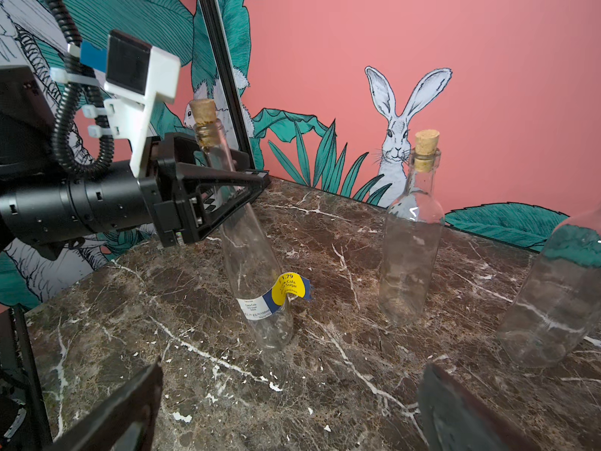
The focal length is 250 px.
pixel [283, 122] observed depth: 0.765 meters.
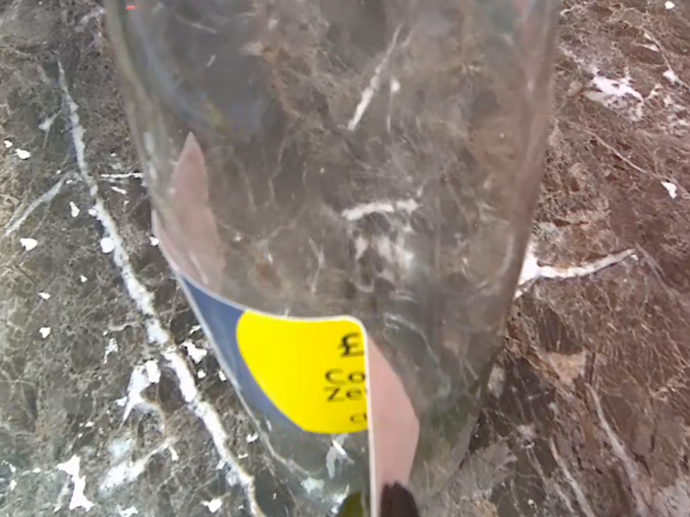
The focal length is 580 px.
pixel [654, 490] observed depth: 0.201 meters.
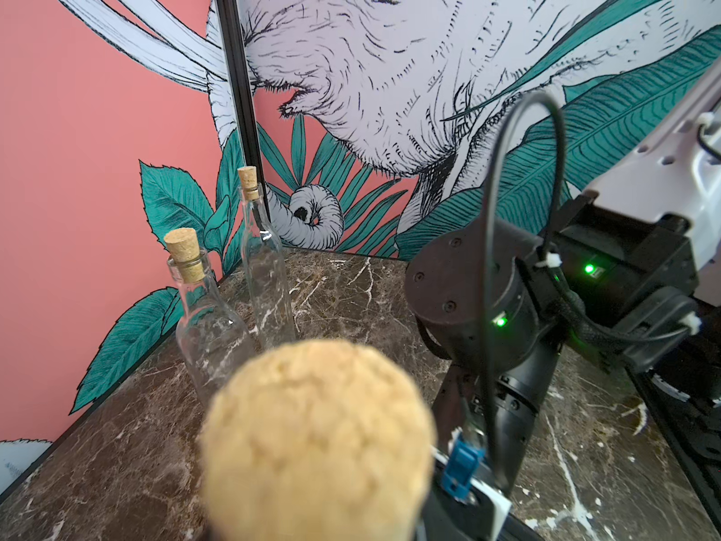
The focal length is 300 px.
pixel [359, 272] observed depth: 0.674 meters.
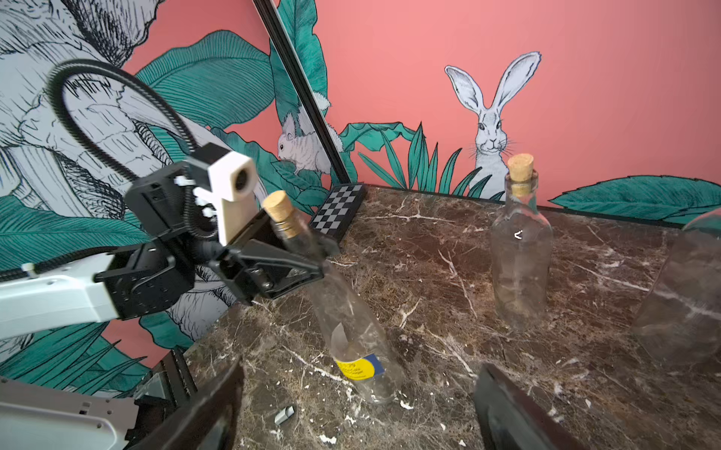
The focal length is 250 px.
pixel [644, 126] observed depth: 0.392 meters.
